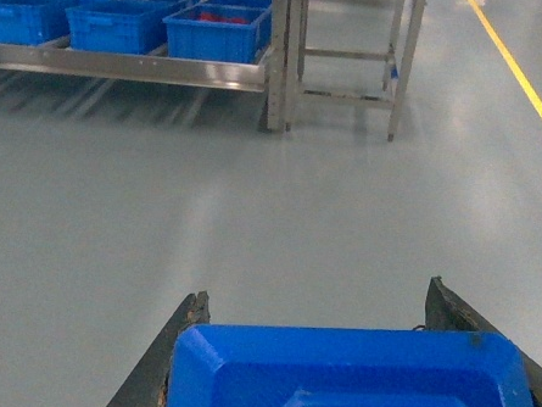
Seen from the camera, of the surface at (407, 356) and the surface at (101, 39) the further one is the surface at (101, 39).
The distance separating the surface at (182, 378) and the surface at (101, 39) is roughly 2.16 metres.
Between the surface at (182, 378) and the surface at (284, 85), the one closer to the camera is the surface at (182, 378).
